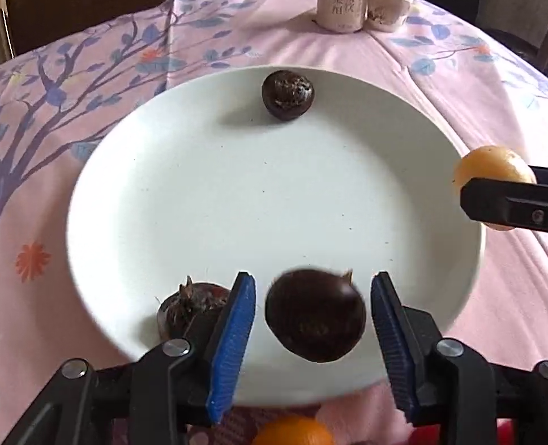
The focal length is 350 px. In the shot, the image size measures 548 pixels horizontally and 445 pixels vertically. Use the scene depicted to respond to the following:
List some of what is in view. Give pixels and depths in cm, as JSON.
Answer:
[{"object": "white plate", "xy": [180, 214], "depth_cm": 22.3}, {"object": "dark fruit", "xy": [316, 315], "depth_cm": 10.9}]

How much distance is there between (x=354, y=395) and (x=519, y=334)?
0.359 ft

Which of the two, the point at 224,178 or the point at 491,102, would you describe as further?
the point at 491,102

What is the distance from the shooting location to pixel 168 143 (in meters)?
0.252

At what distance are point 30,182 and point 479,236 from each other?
34.4 centimetres

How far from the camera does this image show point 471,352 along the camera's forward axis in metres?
0.070

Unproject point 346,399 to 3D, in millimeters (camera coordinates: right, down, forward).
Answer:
(34, 91, 158)

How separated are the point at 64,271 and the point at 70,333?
0.045 meters

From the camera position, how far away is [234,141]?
26.1 centimetres

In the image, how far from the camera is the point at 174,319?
150 mm

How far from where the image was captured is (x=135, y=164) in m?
0.236

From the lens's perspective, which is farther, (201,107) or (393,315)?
(201,107)

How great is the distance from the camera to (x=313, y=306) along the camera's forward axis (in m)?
0.110

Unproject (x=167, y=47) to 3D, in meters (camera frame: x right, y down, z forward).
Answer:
(-0.137, -0.211, 0.378)

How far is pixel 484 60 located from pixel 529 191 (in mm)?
334

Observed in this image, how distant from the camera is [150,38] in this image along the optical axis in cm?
39.6

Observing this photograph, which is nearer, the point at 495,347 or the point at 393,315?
the point at 393,315

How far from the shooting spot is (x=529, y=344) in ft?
0.524
